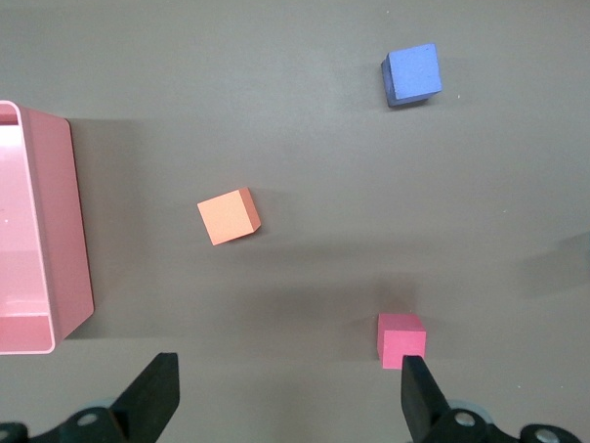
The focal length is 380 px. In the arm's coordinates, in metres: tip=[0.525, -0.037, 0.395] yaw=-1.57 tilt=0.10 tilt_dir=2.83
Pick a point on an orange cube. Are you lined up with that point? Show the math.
Orange cube: at (231, 218)
Spot straight below the gripper: (317, 211)
Error right in the picture ≈ -0.112 m
Error up in the picture ≈ 0.003 m
Picture right, in the arm's axes = (cos(yaw), sin(yaw)) = (cos(-1.57), sin(-1.57)) = (0.001, -1.000)
Picture up, in the arm's axes = (-sin(yaw), cos(yaw)) = (1.000, 0.001)
Move = error right × picture right + error up × picture up = -0.112 × (0.001, -1.000) + 0.003 × (1.000, 0.001) = (0.003, 0.112) m
New position = tip + move = (0.525, -0.037) + (0.003, 0.112) = (0.528, 0.075) m
Length of the move = √(0.003² + 0.112²) = 0.112 m
Lined up (within 0.02 m)? 0.112 ≥ 0.02, so no
